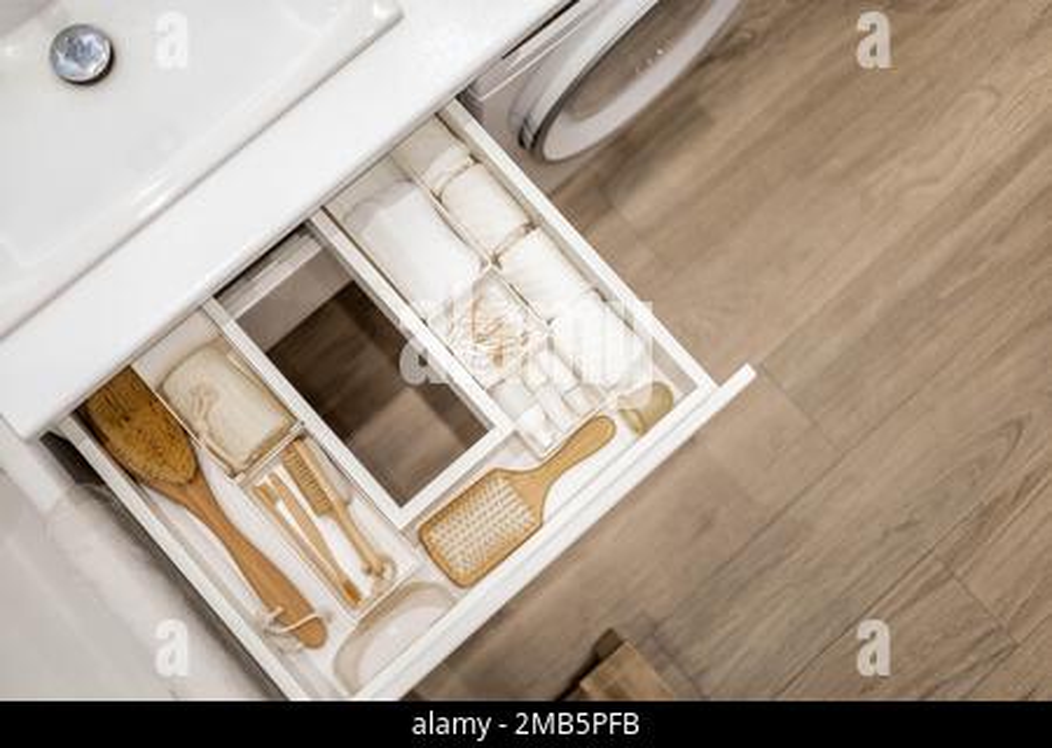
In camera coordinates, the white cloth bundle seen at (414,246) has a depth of 1.61 m.
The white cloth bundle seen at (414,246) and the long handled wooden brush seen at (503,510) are 0.28 m apart.
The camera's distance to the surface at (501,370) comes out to 1.59 m.
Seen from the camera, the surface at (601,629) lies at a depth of 2.06 m.
